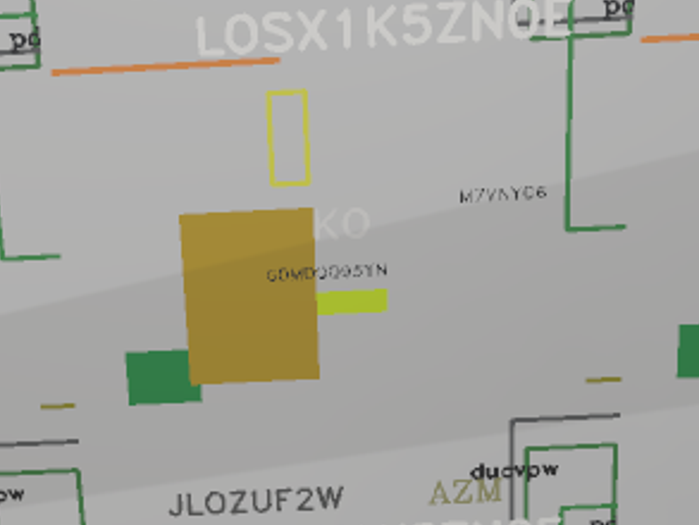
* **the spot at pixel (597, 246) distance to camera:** 14.4 cm
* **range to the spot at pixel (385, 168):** 13.9 cm
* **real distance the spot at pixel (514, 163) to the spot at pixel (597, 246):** 1.2 cm
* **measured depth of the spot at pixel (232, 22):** 13.3 cm
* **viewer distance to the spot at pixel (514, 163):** 14.0 cm
